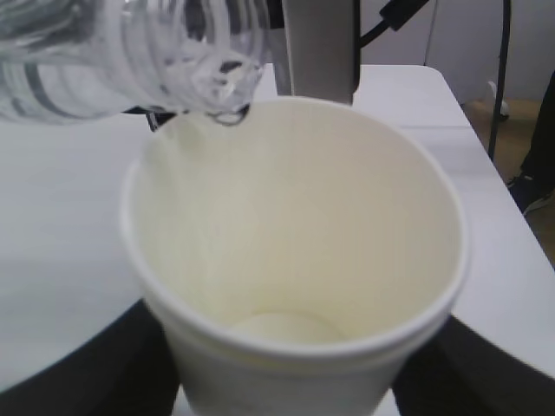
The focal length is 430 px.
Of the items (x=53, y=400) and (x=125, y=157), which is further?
(x=125, y=157)

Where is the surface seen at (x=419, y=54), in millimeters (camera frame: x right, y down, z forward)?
(558, -551, 1694)

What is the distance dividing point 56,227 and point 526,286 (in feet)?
0.98

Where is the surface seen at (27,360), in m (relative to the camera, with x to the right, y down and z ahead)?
(-0.124, 0.083, 0.213)

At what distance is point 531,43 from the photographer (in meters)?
1.71

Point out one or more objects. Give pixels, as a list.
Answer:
- cup [296, 250]
- little water [277, 328]

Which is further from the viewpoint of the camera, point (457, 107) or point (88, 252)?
point (457, 107)

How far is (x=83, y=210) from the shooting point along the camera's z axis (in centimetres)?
31.0

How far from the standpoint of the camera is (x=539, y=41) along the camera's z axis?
5.573 ft

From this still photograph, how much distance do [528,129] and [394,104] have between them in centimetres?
159.5

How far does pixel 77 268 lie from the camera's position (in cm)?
26.4

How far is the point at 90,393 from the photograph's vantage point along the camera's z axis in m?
0.07

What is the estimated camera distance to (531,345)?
0.21m

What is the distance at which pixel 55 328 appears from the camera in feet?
0.75

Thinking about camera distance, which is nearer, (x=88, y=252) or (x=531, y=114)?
(x=88, y=252)

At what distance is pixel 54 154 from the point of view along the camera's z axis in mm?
373

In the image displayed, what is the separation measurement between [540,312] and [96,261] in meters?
0.26

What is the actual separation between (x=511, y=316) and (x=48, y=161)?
0.36 m
